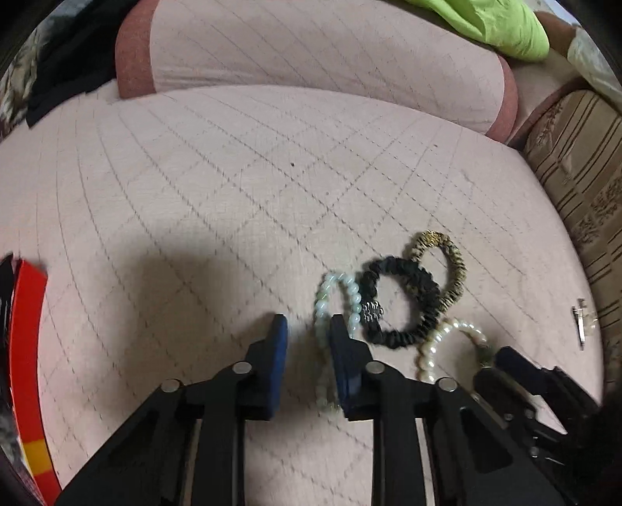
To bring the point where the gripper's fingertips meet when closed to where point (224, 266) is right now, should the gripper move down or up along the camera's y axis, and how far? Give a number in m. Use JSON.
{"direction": "up", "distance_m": 0.031}

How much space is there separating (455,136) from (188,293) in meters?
0.388

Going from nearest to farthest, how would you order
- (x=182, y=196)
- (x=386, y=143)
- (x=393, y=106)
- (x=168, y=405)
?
(x=168, y=405) < (x=182, y=196) < (x=386, y=143) < (x=393, y=106)

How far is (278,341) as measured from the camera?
0.096m

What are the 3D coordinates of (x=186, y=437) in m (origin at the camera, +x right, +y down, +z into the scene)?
(-0.038, 0.055, 0.052)

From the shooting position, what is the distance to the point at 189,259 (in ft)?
0.420

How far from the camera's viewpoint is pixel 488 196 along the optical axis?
0.217 m

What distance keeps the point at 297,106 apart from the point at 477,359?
29.1 centimetres

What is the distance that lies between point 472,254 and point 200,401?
0.694 feet

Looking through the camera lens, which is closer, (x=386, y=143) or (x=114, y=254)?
(x=114, y=254)

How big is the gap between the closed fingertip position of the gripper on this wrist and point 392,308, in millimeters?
51

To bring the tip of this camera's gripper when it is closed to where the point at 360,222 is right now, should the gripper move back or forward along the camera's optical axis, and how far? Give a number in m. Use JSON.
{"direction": "forward", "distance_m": 0.030}

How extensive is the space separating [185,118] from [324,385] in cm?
26.2

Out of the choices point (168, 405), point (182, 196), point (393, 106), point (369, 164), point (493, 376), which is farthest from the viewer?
point (393, 106)

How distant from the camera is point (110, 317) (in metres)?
0.102

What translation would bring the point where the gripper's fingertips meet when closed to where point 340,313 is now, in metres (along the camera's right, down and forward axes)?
(0.017, -0.006, 0.000)

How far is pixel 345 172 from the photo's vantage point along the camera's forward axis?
18.1 centimetres

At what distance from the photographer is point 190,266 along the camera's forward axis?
0.126 meters

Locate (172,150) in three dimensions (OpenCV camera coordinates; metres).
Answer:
(-0.118, -0.094, 0.165)

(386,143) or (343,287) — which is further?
(386,143)

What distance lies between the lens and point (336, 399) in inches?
4.34

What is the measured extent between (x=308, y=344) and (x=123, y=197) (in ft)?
0.554

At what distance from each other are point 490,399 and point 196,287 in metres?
0.189

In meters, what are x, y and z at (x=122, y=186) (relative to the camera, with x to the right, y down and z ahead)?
(-0.150, -0.059, 0.141)

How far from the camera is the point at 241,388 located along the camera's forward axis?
71 mm

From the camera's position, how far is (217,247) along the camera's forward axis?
0.442ft

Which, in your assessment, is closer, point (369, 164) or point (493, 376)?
point (493, 376)
